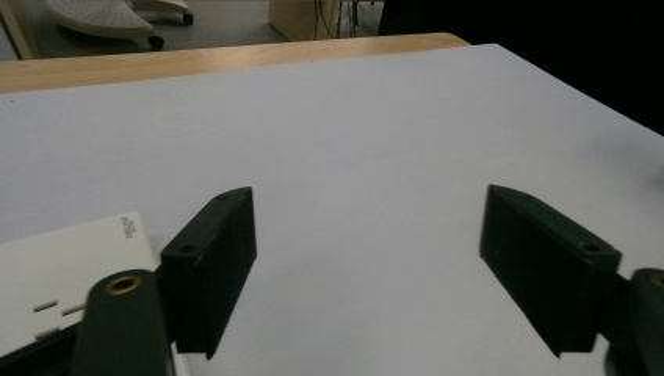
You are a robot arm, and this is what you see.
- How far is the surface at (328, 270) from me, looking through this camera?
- 210 millimeters
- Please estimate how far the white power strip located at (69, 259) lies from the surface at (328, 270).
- 133 millimeters
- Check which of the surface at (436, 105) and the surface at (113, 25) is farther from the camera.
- the surface at (113, 25)
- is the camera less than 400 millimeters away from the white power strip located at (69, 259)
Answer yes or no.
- yes
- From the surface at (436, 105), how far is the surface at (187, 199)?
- 297 millimeters
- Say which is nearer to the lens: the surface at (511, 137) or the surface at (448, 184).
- the surface at (448, 184)
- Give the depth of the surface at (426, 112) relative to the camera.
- 380 millimeters
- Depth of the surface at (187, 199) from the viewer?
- 227 millimeters
